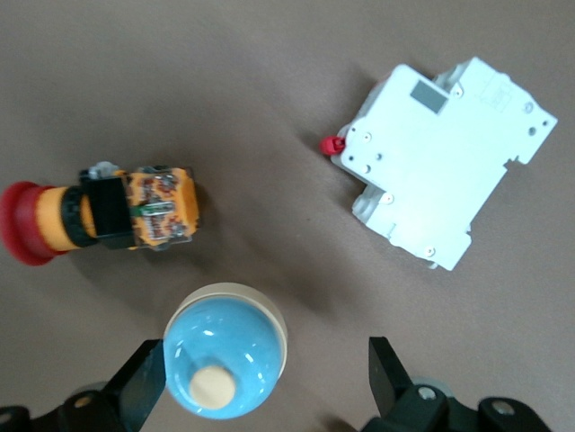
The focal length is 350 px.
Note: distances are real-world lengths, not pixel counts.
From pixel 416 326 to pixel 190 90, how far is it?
16.8cm

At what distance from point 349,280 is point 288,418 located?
89mm

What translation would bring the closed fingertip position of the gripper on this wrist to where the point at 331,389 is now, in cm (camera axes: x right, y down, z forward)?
(3.5, 3.7, 3.0)

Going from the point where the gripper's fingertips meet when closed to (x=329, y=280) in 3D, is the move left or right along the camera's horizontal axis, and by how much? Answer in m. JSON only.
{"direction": "right", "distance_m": 0.032}

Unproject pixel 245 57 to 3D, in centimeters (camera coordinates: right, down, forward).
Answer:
(-2.1, -7.5, 16.3)

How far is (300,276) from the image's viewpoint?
0.598 ft

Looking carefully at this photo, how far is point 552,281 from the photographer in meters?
0.18

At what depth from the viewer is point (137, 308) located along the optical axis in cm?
18.6

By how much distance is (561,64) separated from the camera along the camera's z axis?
16.4 cm

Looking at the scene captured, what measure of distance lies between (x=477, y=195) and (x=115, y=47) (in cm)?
17.5

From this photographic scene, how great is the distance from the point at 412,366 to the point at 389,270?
2.29 inches

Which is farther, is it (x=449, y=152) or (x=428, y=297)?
(x=428, y=297)

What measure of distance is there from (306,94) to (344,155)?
1.84 inches

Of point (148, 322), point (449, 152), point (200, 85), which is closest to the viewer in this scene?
point (449, 152)

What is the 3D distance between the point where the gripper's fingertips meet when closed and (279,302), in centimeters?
2.6

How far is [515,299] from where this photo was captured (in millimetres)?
184

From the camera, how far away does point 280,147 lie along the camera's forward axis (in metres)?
0.17

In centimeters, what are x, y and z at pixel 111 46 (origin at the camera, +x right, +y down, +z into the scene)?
(-8.3, -8.0, 16.2)

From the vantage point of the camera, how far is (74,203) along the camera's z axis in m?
0.15

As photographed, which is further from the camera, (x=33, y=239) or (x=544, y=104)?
(x=544, y=104)

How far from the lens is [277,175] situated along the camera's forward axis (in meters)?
0.17

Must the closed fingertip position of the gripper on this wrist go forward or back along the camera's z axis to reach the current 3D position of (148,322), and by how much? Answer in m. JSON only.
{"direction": "forward", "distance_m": 0.023}

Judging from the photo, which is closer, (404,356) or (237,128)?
(237,128)

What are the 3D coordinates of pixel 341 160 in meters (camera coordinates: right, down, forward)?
(0.021, -0.022, 0.138)

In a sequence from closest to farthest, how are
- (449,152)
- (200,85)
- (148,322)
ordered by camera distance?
1. (449,152)
2. (200,85)
3. (148,322)

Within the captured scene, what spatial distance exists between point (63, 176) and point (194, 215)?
7.2cm

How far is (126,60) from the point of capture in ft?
0.53
